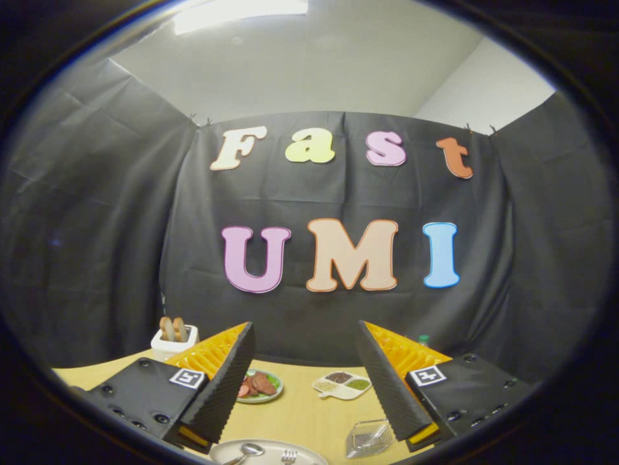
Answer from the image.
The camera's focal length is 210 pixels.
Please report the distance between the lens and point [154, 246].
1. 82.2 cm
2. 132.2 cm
1

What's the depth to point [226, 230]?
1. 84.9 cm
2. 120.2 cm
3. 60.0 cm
1

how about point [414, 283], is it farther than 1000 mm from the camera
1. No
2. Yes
1

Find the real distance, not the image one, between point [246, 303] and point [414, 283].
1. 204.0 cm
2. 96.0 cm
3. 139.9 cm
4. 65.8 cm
4

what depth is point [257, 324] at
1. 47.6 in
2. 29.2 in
2

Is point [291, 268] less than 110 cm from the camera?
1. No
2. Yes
2

